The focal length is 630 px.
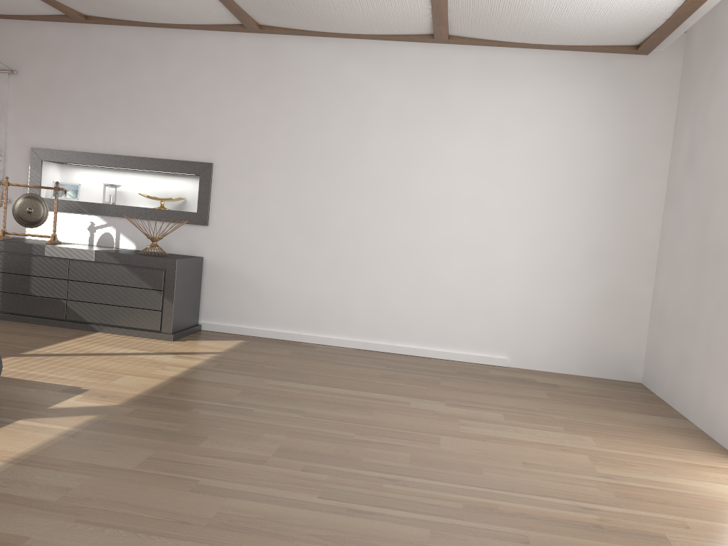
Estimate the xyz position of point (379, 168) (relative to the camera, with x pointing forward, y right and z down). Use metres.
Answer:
(4.94, 0.13, -0.82)

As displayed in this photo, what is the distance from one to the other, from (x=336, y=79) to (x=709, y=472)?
3654 mm

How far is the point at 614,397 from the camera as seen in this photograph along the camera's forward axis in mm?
4224

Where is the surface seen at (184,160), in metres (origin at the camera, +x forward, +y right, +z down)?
(5.15, -1.47, -0.92)

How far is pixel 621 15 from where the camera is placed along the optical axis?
3666mm

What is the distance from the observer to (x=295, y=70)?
499 centimetres

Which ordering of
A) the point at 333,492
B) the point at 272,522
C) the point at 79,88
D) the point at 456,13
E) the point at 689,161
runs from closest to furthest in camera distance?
the point at 272,522, the point at 333,492, the point at 456,13, the point at 689,161, the point at 79,88

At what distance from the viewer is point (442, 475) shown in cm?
255

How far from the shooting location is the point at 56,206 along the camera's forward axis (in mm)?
5015

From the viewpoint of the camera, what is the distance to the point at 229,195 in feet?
16.8

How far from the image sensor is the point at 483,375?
4.51m

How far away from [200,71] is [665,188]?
3.71 m

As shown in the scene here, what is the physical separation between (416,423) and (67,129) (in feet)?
13.0

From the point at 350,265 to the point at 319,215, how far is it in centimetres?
47

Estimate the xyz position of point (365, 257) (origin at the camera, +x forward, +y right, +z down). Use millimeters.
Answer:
(4999, 8, -121)

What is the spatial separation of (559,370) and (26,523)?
12.7ft

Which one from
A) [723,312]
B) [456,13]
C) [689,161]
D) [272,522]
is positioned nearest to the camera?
[272,522]

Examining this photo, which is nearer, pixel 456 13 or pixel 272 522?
pixel 272 522

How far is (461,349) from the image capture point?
494 cm

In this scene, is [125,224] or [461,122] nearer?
[461,122]

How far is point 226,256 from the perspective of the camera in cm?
515

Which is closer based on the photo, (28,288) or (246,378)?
(246,378)

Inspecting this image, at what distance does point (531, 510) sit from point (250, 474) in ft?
3.45
